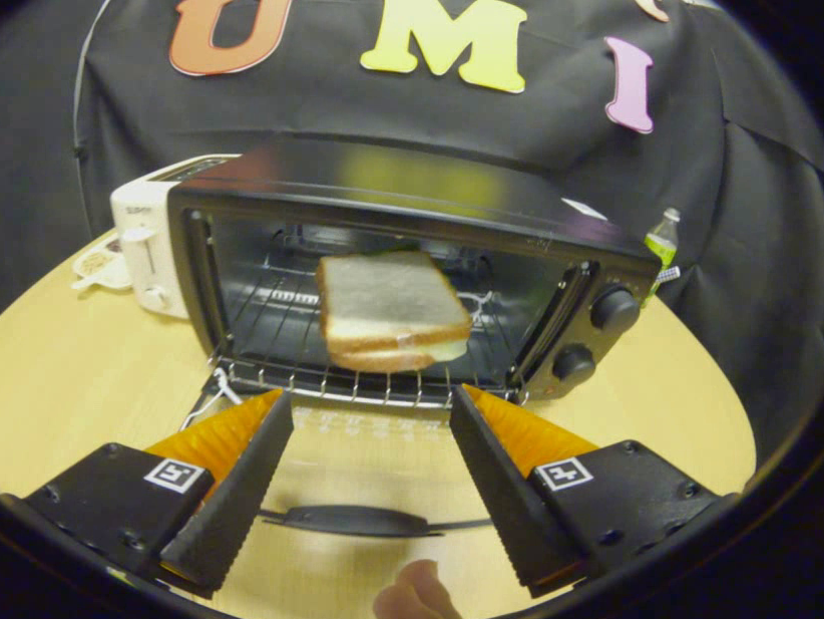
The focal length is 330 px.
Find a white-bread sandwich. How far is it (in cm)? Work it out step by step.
Pixel: (390, 310)
Opposite edges: (321, 318), (462, 306)
Size in pixels = √((462 - 321)² + (318 - 306)²) = 142 px
True size ≈ 9.6 cm
Distance = focal length × true size / size in pixels = 330 × 9.6 / 142 = 22.3 cm
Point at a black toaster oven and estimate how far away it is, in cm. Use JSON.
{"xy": [417, 235], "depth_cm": 16.1}
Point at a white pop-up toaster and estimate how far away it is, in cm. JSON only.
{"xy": [150, 250], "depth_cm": 25.2}
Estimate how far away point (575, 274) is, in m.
0.171
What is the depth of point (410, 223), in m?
0.157
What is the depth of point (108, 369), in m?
0.222
